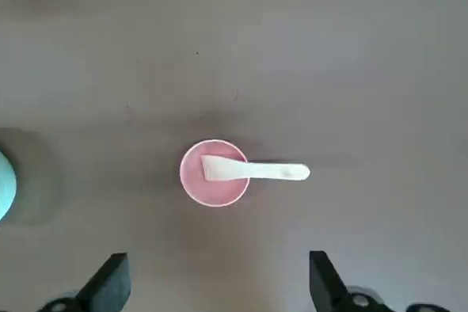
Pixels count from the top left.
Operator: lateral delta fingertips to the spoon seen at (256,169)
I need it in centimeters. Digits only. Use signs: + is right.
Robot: 3.7
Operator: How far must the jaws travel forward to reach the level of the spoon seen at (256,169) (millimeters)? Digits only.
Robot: 348
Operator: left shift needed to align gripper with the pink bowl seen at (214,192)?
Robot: yes
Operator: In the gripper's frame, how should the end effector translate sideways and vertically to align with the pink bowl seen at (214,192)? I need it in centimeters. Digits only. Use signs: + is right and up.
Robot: [-3.6, -7.4]
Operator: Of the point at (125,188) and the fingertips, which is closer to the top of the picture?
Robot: the point at (125,188)
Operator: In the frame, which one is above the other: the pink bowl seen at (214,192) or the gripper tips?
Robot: the pink bowl seen at (214,192)
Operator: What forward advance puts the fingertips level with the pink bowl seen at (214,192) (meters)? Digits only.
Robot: 0.396
